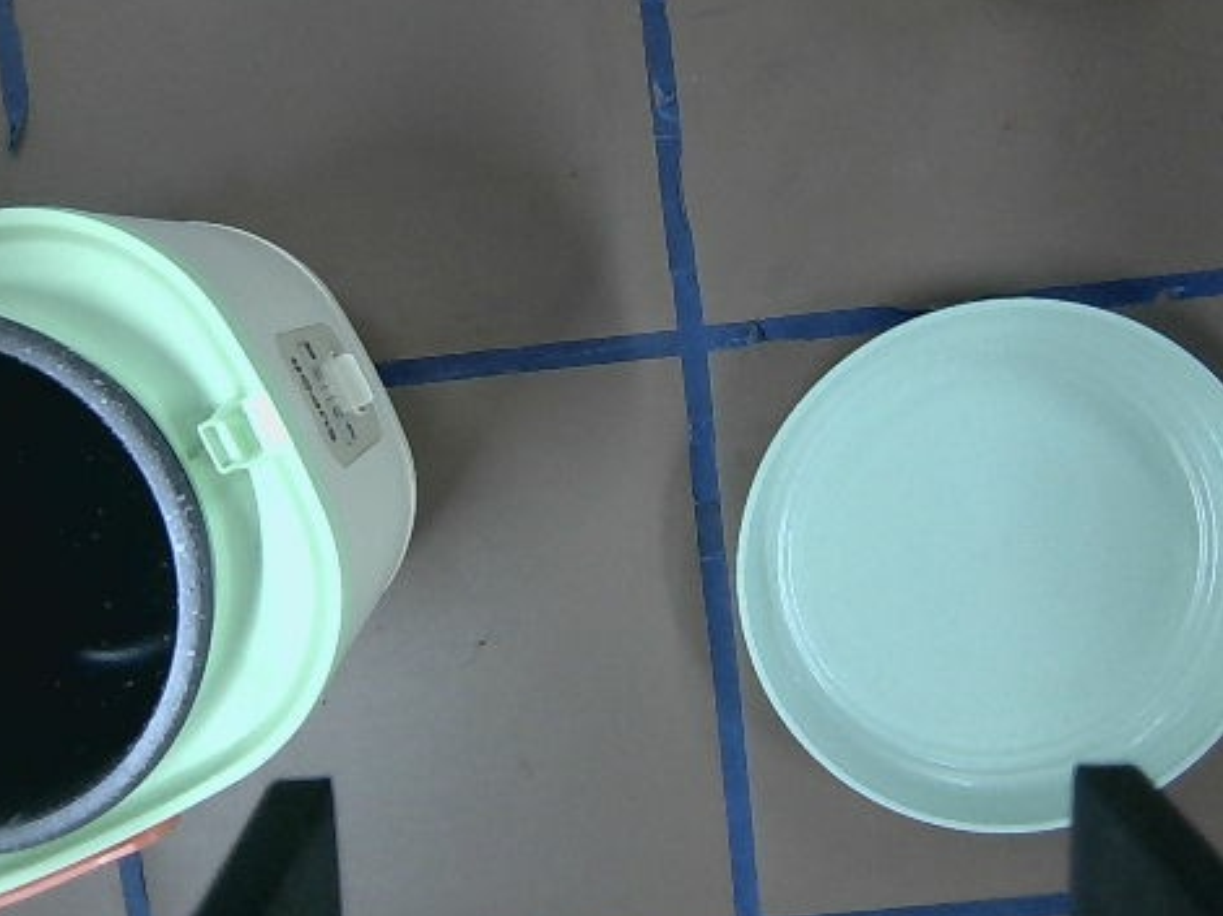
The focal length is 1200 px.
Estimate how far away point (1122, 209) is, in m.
0.448
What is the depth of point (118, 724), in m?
0.352
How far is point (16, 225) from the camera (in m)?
0.300
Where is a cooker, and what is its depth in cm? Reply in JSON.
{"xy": [55, 571], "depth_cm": 40.9}
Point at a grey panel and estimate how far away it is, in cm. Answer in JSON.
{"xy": [321, 396], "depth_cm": 34.6}
